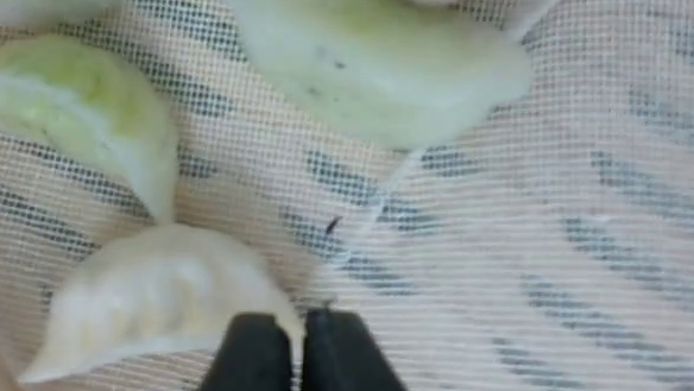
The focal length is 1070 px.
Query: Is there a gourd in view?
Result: no
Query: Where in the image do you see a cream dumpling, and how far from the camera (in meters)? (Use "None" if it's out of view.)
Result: (x=145, y=295), 0.208 m
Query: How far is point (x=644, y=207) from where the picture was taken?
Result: approximately 0.203 m
